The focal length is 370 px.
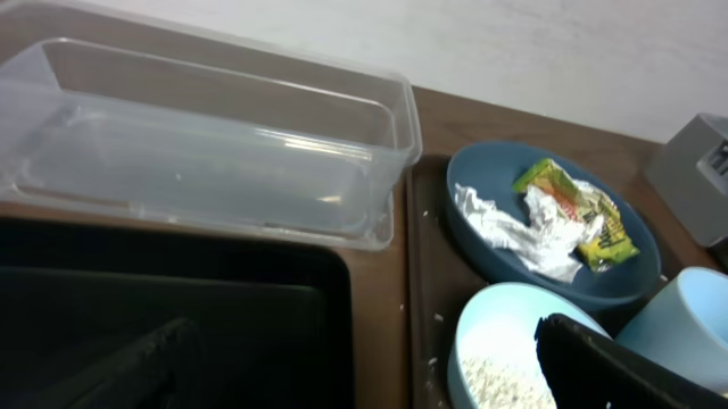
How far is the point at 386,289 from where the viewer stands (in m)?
0.298

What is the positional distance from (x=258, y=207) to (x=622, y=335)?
1.020 feet

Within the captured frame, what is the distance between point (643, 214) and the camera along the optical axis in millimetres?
452

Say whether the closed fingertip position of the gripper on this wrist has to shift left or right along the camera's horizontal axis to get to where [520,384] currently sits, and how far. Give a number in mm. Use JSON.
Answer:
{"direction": "right", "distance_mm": 105}

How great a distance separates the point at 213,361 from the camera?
8.99 inches

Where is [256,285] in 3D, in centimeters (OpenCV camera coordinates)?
(-8.1, 5.9, 27.3)

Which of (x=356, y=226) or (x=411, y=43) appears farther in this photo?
(x=411, y=43)

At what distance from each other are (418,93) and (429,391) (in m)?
0.434

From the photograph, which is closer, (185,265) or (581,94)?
(185,265)

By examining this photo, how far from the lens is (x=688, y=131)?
1.610 ft

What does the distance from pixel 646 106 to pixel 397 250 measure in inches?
21.48

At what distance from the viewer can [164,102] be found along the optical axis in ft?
1.176

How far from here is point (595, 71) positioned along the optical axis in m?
0.559

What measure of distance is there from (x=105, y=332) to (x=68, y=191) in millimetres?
135

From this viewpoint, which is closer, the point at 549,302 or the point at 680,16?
the point at 549,302

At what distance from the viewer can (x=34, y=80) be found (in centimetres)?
30.5

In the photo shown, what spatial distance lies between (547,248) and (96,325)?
0.345 m

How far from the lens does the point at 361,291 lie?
291 millimetres

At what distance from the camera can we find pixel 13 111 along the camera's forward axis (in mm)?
235

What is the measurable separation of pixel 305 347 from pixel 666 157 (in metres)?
0.554

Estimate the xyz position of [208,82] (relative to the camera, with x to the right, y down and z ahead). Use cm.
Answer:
(-14.9, -11.7, 34.8)

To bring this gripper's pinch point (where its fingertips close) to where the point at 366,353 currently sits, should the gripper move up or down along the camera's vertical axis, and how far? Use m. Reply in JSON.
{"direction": "down", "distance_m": 0.070}

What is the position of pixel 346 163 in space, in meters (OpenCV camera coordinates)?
(-0.014, -0.030, 0.264)

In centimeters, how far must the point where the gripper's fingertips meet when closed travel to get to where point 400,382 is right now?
17.7

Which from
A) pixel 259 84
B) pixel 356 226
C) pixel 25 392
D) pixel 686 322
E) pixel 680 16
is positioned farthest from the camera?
pixel 680 16

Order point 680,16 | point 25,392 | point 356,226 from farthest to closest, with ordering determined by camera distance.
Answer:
point 680,16, point 356,226, point 25,392

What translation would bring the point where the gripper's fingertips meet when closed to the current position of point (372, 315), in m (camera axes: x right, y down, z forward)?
(0.005, 0.049, 0.183)
